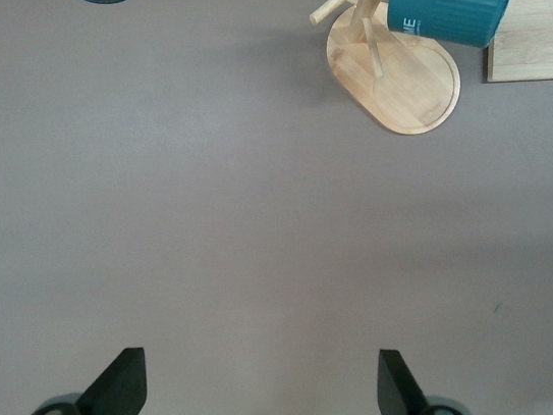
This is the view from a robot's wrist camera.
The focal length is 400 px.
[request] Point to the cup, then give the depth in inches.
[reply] (451, 9), 14.0 inches
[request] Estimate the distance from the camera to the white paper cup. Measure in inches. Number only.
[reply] Can't see any white paper cup.
